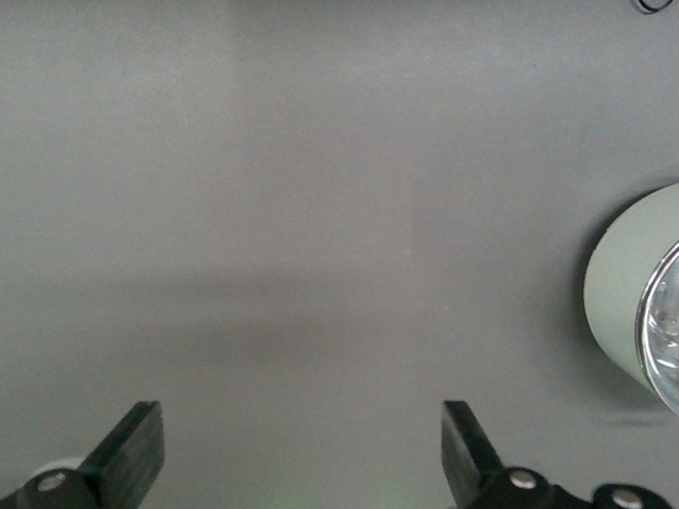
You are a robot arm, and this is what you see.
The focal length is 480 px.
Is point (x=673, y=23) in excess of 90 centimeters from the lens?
nope
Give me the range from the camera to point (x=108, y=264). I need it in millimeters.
About 603 millimeters.
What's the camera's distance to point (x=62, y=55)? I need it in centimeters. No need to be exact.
I'd estimate 54 centimeters.
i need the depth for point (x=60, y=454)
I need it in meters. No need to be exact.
The camera is 0.68 meters from point (x=60, y=454).
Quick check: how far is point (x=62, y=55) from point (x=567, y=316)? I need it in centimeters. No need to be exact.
Estimated: 69 centimeters.
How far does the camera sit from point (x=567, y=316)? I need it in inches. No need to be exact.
Depth: 23 inches.
